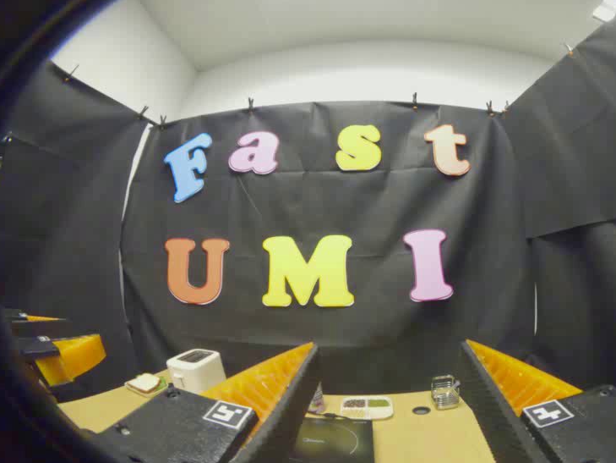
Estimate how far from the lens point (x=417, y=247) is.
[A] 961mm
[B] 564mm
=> A
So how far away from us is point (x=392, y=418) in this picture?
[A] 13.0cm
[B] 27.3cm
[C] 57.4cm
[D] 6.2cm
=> C
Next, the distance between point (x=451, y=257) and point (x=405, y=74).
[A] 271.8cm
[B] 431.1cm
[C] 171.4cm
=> C
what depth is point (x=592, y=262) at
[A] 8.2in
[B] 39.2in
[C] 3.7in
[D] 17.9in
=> D
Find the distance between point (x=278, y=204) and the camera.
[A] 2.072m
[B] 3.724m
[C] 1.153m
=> C
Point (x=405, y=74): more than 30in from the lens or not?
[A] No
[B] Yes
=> B
